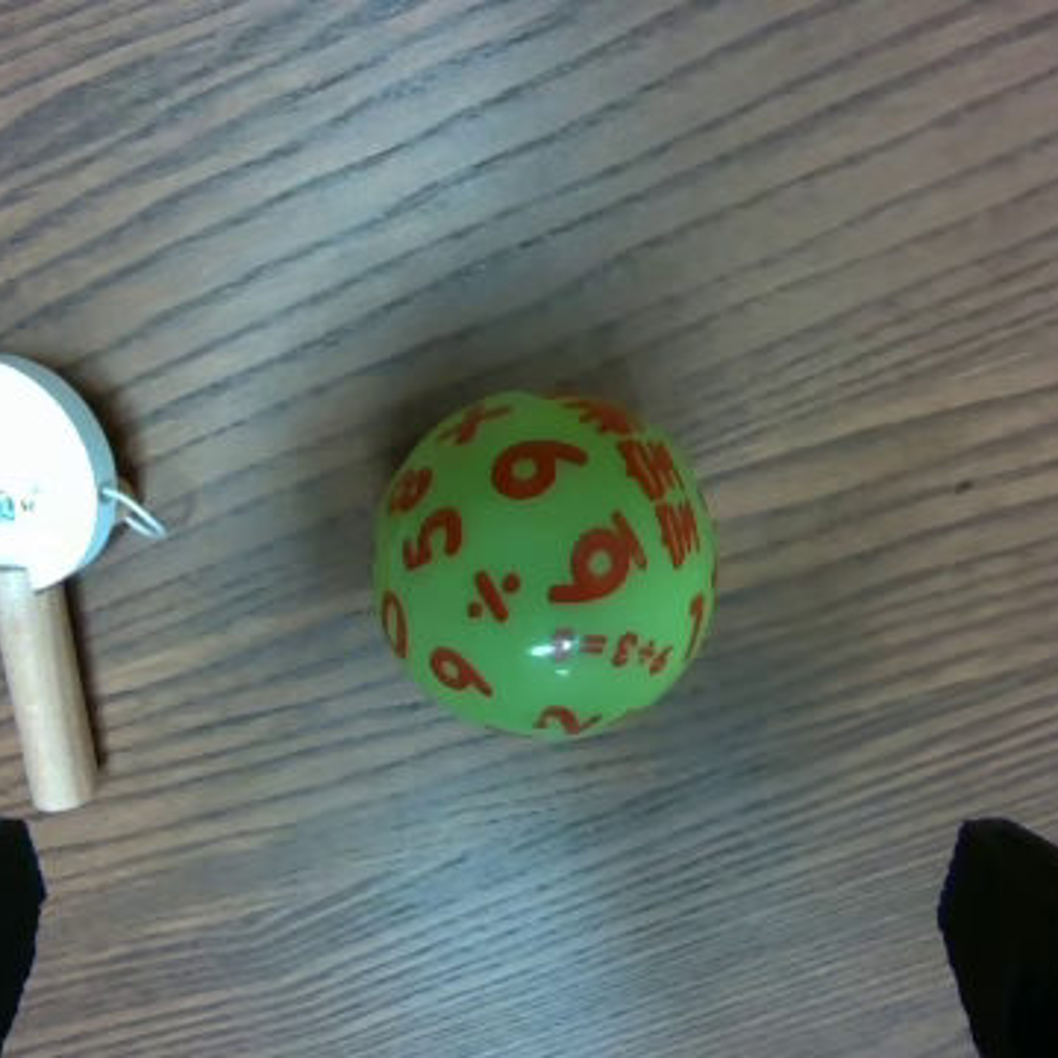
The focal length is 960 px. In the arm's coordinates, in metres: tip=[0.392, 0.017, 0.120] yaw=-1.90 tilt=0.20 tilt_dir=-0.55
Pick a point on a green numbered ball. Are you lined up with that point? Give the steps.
Green numbered ball: pixel (548, 530)
Going straight down, the gripper lands at: (460, 647)
Gap right in the image ≈ 0.014 m
Gap up in the image ≈ 0.020 m
Image right, in the arm's axes = (cos(yaw), sin(yaw)) = (cos(-1.90), sin(-1.90)) = (-0.323, -0.946)
Image up, in the arm's axes = (-sin(yaw), cos(yaw)) = (0.946, -0.323)
Move = gap right × image right + gap up × image up = 0.014 × (-0.323, -0.946) + 0.020 × (0.946, -0.323) = (0.014, -0.020) m
Goal = tip + move = (0.392, 0.017) + (0.014, -0.020) = (0.406, -0.003) m
Distance to move = √(0.014² + (-0.020)²) = 0.024 m
Lined up (within 0.02 m)? 0.024 ≥ 0.02, so no
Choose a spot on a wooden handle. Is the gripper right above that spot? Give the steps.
Wooden handle: pixel (30, 612)
Going straight down, the gripper lands at: (460, 647)
Gap right in the image ≈ -0.093 m
Gap up in the image ≈ -0.010 m (measured parallel to the ground, though from here the point appears above the landing spot)
Image right, in the arm's axes = (cos(yaw), sin(yaw)) = (cos(-1.90), sin(-1.90)) = (-0.323, -0.946)
Image up, in the arm's axes = (-sin(yaw), cos(yaw)) = (0.946, -0.323)
Move = gap right × image right + gap up × image up = -0.093 × (-0.323, -0.946) + (-0.010) × (0.946, -0.323) = (0.021, 0.091) m
Goal = tip + move = (0.392, 0.017) + (0.021, 0.091) = (0.413, 0.108) m
Distance to move = √(0.021² + 0.091²) = 0.093 m
Lined up (within 0.02 m)? 0.093 ≥ 0.02, so no
